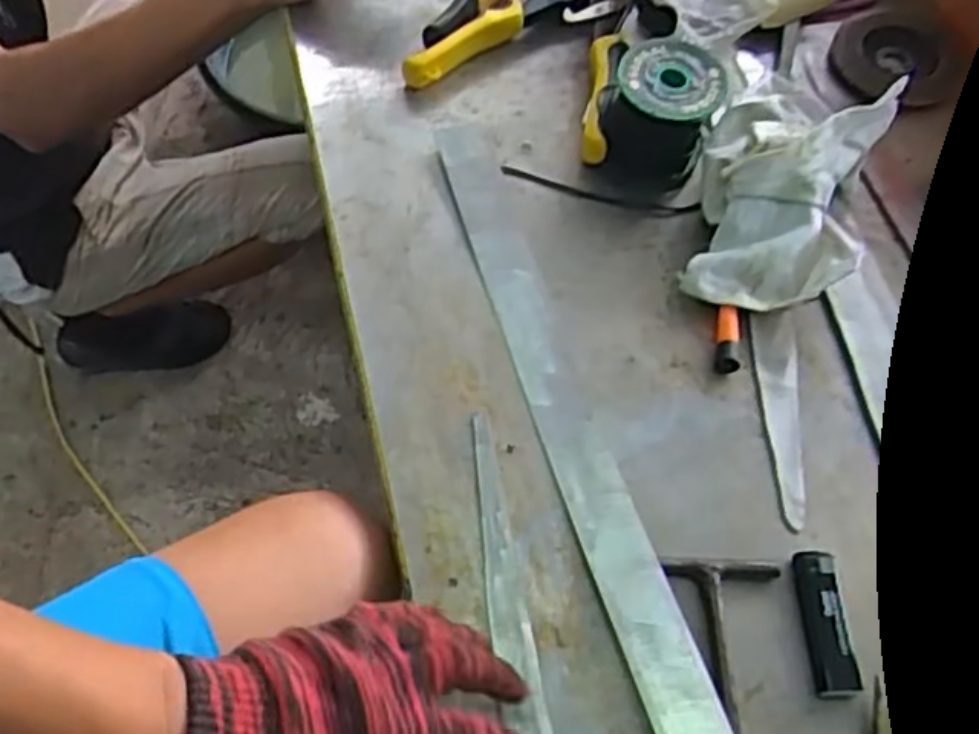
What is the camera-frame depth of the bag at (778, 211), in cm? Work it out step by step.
Edge pixels: (768, 91), (768, 313)
Real size parallel to the image plane ≈ 14.5 cm
Apparent size = 313 - 91 = 222 px
Focal length ≈ 930 px
Depth = focal length * real size / apparent size = 930 * 14.5 / 222 = 60.7 cm
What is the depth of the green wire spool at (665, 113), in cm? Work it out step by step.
Edge pixels: (665, 38), (664, 189)
Real size parallel to the image plane ≈ 10.3 cm
Apparent size = sqrt((665 - 664)^2 + (189 - 38)^2) = 151 px
Depth = focal length * real size / apparent size = 930 * 10.3 / 151 = 63.4 cm
